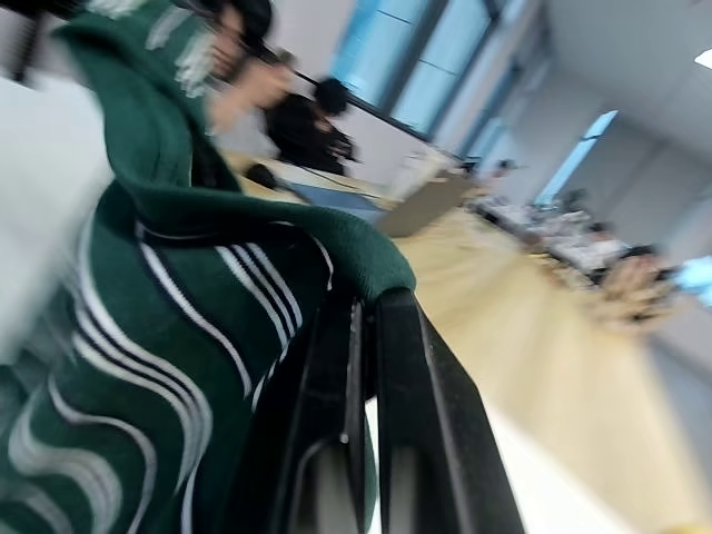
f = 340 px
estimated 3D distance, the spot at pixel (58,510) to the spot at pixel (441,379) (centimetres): 17.0
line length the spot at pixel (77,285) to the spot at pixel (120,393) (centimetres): 5.0
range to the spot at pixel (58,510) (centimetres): 13.2
